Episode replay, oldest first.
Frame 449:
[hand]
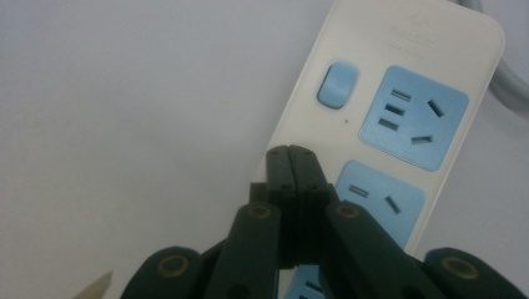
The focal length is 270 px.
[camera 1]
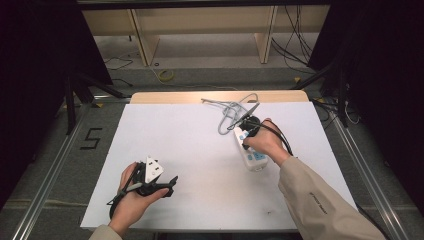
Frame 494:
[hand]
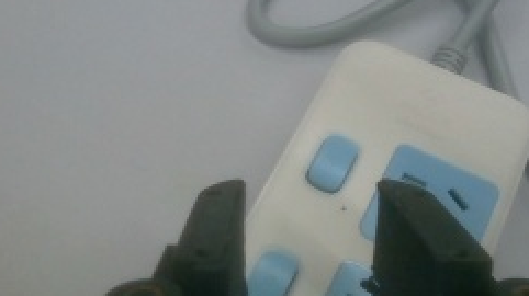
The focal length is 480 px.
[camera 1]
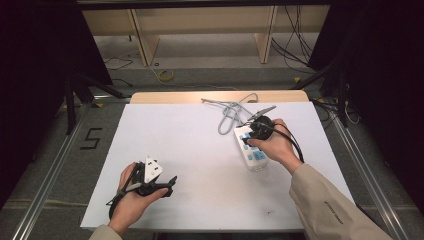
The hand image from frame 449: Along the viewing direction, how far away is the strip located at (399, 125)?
Around 10.8 cm.

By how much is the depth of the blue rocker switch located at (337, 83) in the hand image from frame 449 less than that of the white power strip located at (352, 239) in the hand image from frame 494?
3.2 cm.

